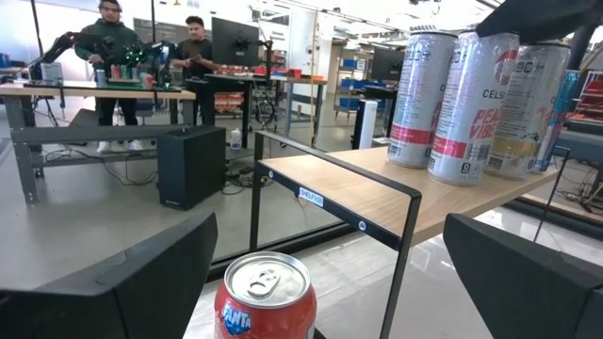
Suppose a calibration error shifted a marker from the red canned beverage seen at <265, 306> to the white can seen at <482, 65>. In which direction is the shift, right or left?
Right

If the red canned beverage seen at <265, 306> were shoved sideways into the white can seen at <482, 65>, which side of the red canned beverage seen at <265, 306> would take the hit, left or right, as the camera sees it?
Right

